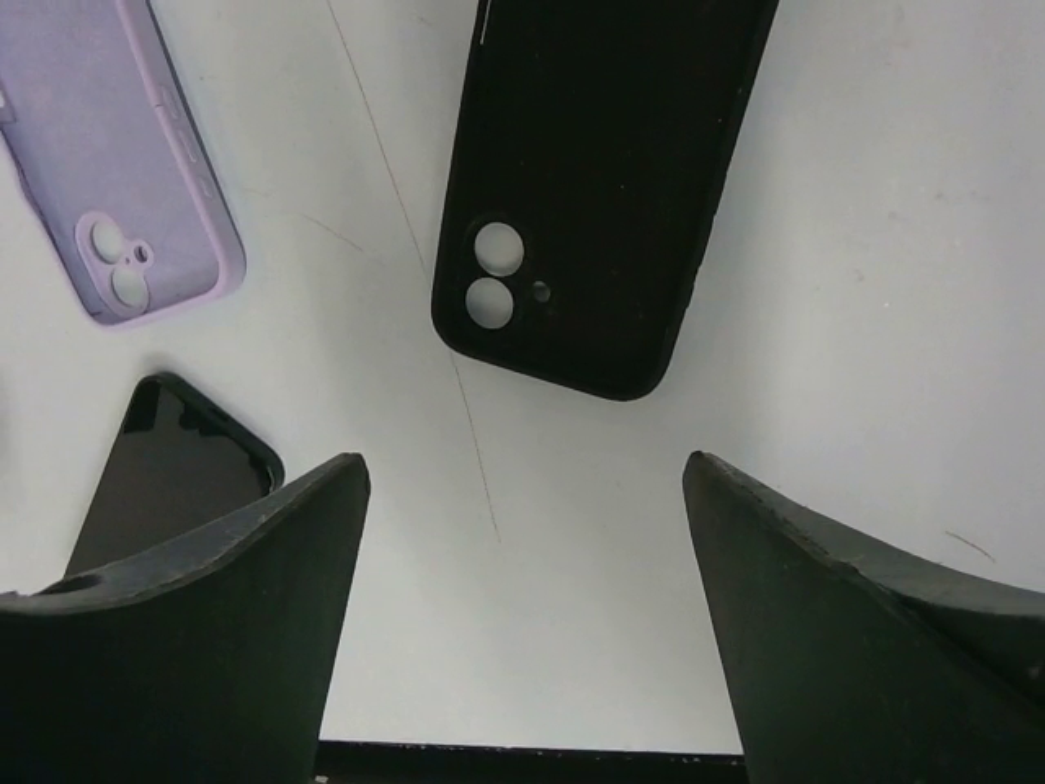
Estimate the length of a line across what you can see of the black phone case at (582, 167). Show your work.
Physical size ≈ 7.8 cm
Opposite edges: (458, 131), (715, 206)
Apparent size = √((715 − 458)² + (206 − 131)²) = 268 px
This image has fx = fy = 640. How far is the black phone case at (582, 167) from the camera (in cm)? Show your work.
Distance = focal length × physical size / apparent size = 640 × 7.8 / 268 = 18.6 cm
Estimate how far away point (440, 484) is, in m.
0.24
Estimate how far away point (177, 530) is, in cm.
27.7
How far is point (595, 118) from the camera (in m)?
0.18
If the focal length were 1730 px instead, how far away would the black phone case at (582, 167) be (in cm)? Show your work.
Distance = focal length × physical size / apparent size = 1730 × 7.8 / 268 = 50.4 cm
